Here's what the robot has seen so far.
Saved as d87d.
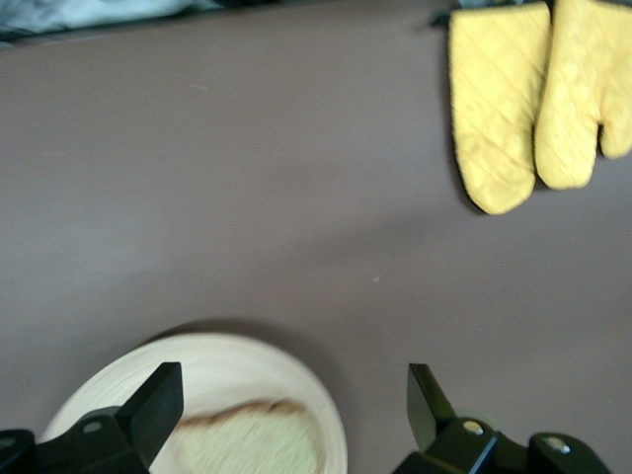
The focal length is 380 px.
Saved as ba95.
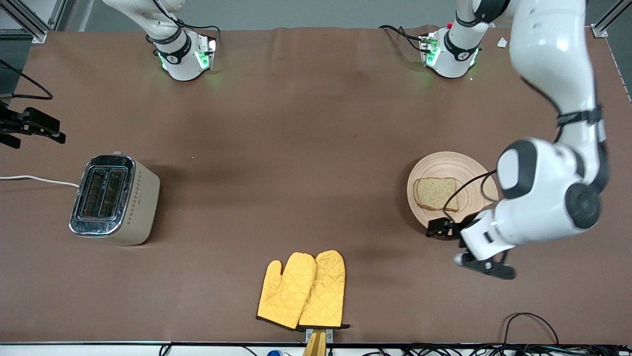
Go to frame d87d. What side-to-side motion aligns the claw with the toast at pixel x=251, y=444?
For the toast at pixel x=251, y=444: 2.3 inches left.

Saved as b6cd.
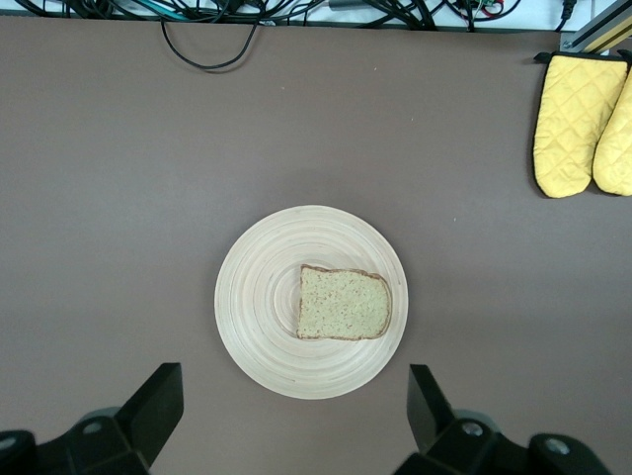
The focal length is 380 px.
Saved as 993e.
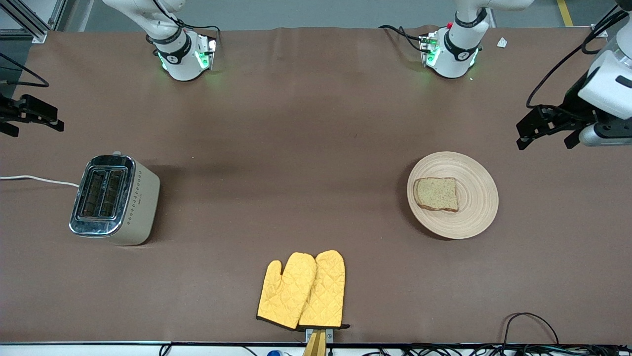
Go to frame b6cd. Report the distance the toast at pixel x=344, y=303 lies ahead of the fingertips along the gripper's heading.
Estimated 16.9 inches.

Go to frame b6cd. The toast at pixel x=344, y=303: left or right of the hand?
The answer is right.

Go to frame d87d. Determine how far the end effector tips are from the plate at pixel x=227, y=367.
The gap is 9.7 inches.

